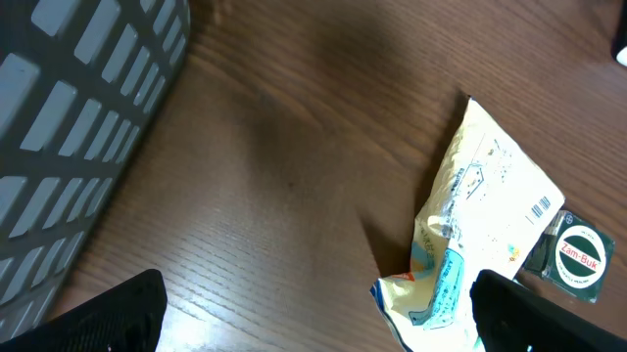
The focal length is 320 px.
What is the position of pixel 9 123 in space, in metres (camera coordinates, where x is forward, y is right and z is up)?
(0.098, -0.095, 0.016)

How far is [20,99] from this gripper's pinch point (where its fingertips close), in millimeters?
107

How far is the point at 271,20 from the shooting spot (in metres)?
0.273

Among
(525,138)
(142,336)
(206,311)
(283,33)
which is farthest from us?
(525,138)

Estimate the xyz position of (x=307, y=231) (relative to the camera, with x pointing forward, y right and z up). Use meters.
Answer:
(0.268, -0.007, -0.046)

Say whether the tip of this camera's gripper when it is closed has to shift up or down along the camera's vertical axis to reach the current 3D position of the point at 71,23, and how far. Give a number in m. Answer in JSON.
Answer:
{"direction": "up", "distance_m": 0.084}

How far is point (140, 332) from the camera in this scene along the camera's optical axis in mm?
85

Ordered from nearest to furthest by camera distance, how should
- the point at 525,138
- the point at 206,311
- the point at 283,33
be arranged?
the point at 206,311, the point at 283,33, the point at 525,138

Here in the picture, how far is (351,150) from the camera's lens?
27.9cm

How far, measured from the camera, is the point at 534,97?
1.034 feet

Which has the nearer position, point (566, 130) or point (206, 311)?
point (206, 311)

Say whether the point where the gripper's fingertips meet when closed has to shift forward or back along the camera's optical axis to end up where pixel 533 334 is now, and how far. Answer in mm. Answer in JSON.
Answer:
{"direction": "back", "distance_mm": 29}

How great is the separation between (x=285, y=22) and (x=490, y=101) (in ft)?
0.679

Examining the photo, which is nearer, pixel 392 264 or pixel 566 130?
pixel 392 264

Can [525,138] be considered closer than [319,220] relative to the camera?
No

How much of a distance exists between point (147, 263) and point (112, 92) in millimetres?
149

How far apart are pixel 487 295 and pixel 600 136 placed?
1.167 ft

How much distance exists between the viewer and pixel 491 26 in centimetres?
31.1

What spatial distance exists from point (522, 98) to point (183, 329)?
0.372 meters

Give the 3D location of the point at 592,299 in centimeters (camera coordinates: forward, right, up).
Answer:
(28.2, 24.8, -11.1)

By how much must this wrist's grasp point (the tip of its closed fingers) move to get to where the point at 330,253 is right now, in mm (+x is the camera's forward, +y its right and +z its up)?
(175, 13, -32)

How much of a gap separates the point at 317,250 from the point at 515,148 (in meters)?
0.182

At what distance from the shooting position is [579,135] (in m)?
0.322

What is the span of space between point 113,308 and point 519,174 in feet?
0.914

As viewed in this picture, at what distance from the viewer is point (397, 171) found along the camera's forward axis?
285mm

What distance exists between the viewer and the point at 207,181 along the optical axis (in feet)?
0.841

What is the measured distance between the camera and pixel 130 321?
81mm
